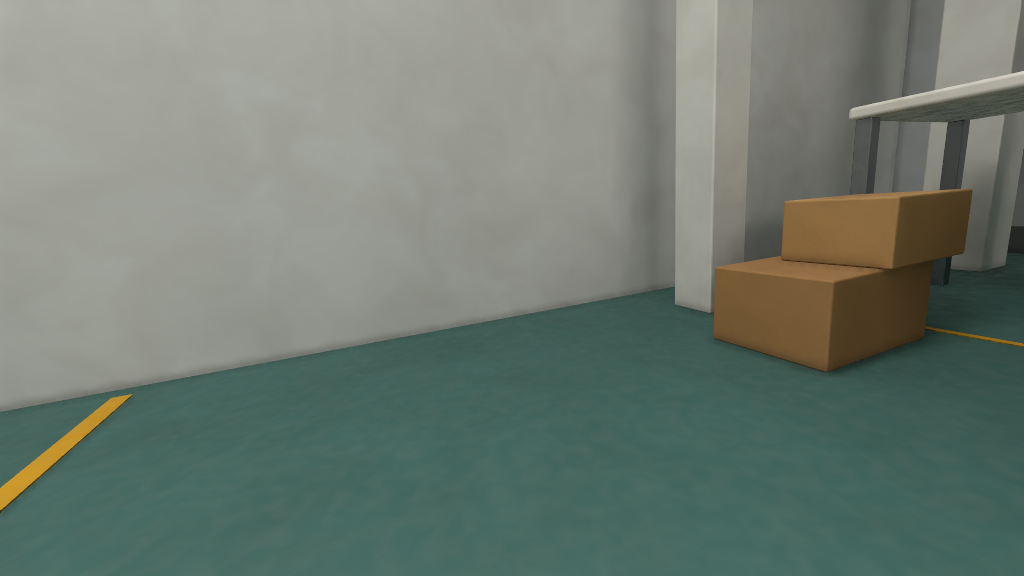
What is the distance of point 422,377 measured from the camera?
4.632 ft

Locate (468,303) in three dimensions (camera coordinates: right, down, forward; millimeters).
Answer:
(-212, 76, 2005)

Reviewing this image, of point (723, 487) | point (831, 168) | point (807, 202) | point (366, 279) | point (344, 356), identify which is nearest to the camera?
point (723, 487)

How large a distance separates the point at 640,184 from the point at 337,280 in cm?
166.7

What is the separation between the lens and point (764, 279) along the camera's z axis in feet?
4.428

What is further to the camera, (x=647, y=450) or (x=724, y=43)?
(x=724, y=43)

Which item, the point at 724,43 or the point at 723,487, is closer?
the point at 723,487

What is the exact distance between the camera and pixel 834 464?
820mm

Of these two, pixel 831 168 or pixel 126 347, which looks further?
pixel 831 168

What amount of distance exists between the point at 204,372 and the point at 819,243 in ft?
7.610

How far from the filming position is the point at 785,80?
2.657m

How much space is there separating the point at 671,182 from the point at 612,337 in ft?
3.978

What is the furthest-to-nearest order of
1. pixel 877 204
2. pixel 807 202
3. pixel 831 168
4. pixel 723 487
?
1. pixel 831 168
2. pixel 807 202
3. pixel 877 204
4. pixel 723 487

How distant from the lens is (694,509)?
2.396ft

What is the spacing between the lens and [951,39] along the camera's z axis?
2284mm

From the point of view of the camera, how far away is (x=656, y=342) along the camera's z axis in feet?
5.191

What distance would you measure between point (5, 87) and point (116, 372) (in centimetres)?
96.8

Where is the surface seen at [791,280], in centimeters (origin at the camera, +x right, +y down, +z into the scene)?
(86.4, -2.3, 127.0)

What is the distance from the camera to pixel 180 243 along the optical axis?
1.516 m

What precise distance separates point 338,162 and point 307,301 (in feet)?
1.936

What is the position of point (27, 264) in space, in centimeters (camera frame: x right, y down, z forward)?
(-160.5, -7.8, 136.0)

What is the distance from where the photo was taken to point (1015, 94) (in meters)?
1.391

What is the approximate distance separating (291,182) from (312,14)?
64.3cm
